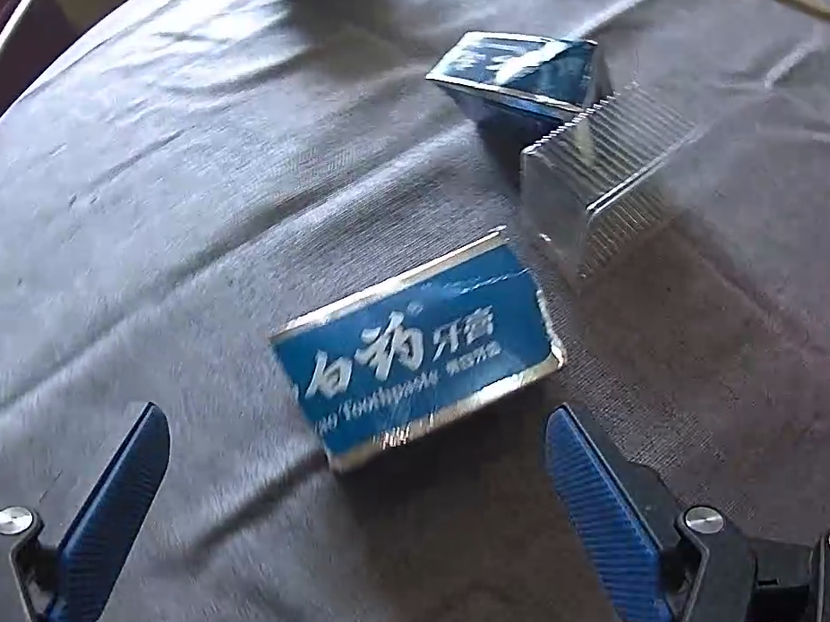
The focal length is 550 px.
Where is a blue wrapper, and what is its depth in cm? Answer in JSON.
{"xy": [451, 335], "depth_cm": 17.0}
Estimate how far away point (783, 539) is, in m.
0.130
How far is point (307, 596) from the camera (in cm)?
16.3
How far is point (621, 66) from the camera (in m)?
0.278
